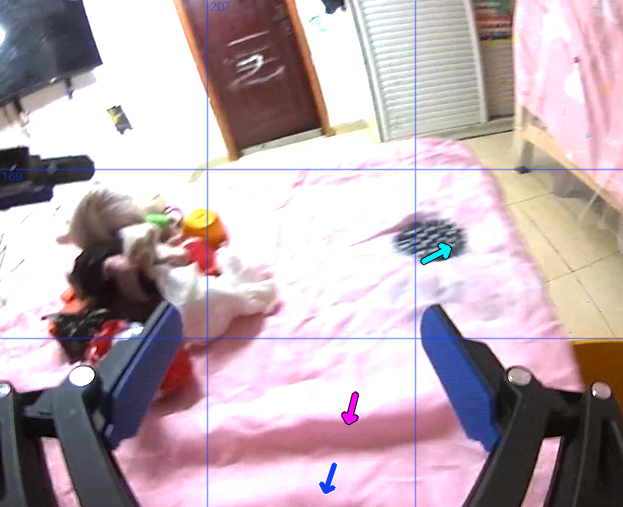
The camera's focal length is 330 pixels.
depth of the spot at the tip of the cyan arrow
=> approx. 0.213 m
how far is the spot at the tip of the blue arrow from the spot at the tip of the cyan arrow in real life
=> approx. 0.168 m
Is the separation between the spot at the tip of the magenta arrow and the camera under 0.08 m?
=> no
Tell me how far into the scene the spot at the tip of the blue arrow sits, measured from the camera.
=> approx. 0.114 m
